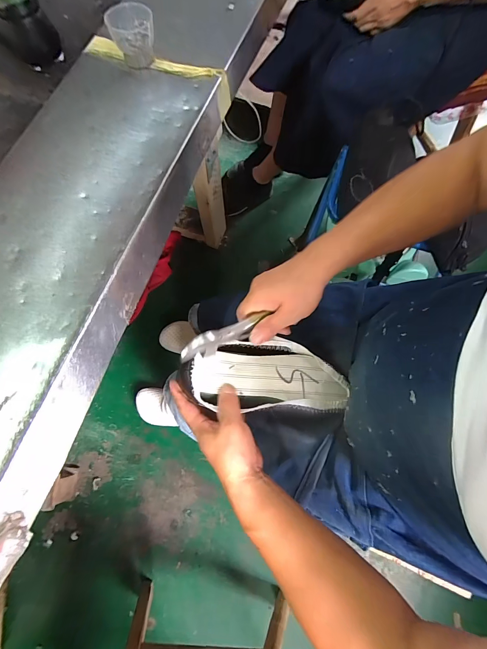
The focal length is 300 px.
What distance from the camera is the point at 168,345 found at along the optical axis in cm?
101.9

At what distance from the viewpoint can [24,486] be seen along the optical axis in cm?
31.1

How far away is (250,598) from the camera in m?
0.828

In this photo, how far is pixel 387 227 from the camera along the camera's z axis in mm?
340

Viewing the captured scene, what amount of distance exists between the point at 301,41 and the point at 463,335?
0.868 metres

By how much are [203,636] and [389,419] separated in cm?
88.4

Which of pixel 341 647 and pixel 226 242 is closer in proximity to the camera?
pixel 341 647

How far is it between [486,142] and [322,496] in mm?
442

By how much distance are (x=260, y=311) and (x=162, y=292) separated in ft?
2.697

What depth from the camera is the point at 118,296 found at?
1.214ft

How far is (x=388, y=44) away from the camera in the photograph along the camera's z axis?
0.732m

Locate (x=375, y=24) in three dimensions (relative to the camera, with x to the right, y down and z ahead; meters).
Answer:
(0.308, -0.695, 0.737)

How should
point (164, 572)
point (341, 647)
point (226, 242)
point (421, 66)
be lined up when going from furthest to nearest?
point (226, 242) → point (164, 572) → point (421, 66) → point (341, 647)

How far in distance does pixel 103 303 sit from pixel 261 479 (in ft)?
0.899

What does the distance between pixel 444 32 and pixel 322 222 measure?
0.456m

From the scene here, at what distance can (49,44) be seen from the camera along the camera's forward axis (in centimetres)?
51.3

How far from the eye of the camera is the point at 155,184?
408 millimetres

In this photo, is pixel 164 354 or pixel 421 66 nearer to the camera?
pixel 421 66

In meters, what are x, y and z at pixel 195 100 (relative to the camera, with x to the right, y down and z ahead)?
(-0.069, -0.324, 0.454)

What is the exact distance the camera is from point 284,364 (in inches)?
16.60

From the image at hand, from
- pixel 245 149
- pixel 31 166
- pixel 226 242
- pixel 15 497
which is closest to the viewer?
pixel 15 497

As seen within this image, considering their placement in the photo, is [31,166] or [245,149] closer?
[31,166]

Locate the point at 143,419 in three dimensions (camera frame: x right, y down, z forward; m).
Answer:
(-0.317, 0.303, 0.944)
